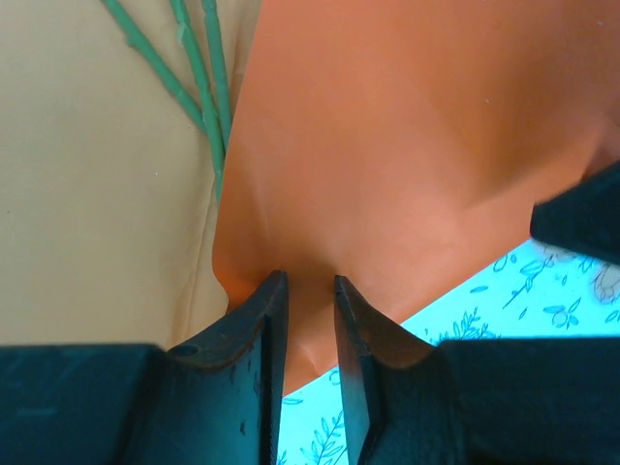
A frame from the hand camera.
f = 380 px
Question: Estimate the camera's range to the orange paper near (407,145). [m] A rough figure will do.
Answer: 0.15 metres.

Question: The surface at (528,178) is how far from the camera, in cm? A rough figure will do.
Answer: 16 centimetres.

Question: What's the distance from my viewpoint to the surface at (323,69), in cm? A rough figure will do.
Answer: 14 centimetres.

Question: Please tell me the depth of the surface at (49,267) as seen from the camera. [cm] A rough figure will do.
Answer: 14 centimetres.

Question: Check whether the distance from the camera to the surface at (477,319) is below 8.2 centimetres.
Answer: No.

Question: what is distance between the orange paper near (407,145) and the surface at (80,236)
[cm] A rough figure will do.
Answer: 13 centimetres.

